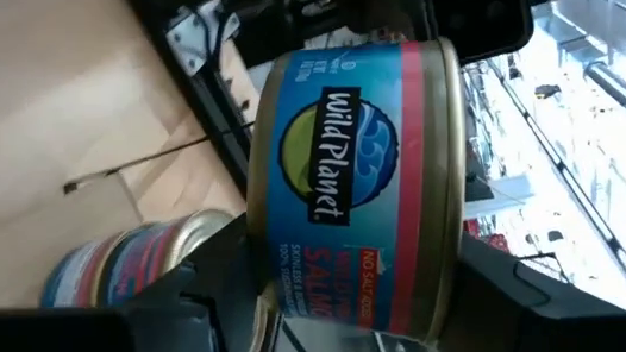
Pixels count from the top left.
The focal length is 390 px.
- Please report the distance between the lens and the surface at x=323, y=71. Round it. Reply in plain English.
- Measured from the camera, the surface at x=323, y=71 is 9 cm away.
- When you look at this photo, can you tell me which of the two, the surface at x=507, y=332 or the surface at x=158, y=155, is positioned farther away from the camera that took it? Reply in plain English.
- Of the pair the surface at x=507, y=332 and the surface at x=158, y=155, the one farther out is the surface at x=158, y=155.
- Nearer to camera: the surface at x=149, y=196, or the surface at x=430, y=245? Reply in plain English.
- Looking at the surface at x=149, y=196 and the surface at x=430, y=245, the camera sits closer to the surface at x=430, y=245.
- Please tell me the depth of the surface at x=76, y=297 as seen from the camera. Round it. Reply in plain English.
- The surface at x=76, y=297 lies at roughly 19 cm from the camera.
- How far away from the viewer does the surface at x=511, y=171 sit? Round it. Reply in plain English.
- In this image, the depth of the surface at x=511, y=171 is roughly 395 cm.
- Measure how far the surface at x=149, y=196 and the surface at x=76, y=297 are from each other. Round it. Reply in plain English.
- distance from the surface at x=149, y=196 to the surface at x=76, y=297 is roughly 15 cm
